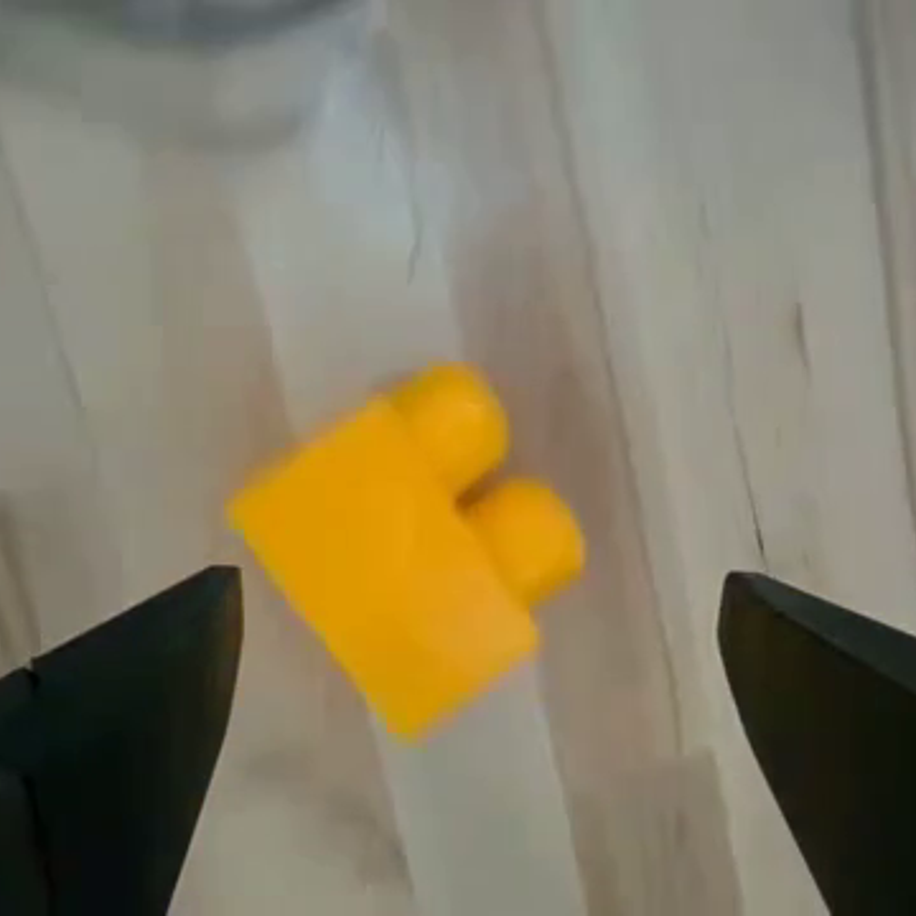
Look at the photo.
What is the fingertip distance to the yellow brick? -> about 5.9 cm
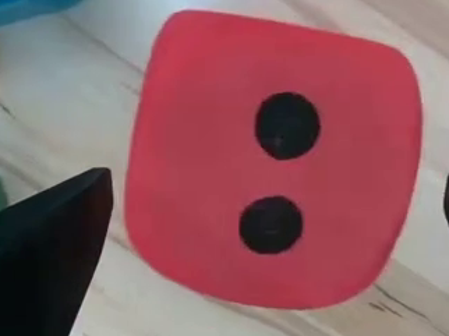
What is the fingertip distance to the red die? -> about 1.5 cm
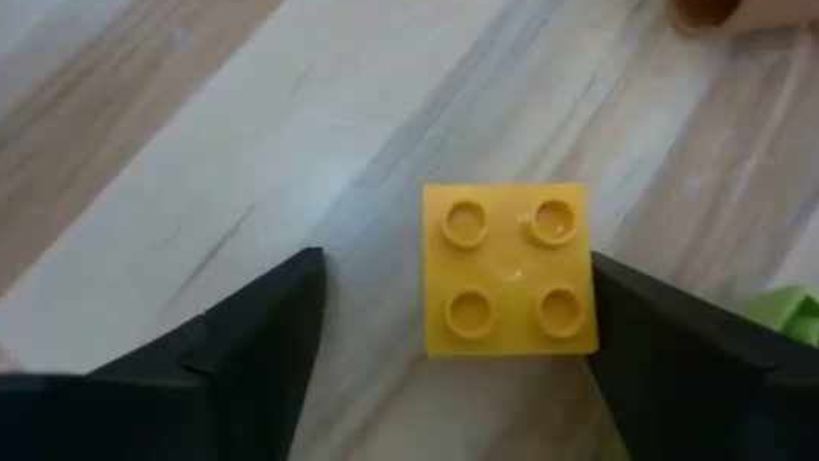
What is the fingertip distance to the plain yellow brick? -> about 1.8 cm
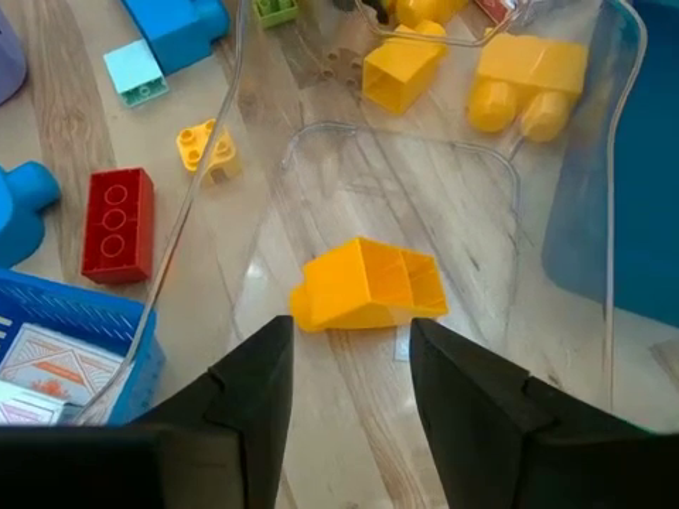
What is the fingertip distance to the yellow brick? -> about 9.1 cm
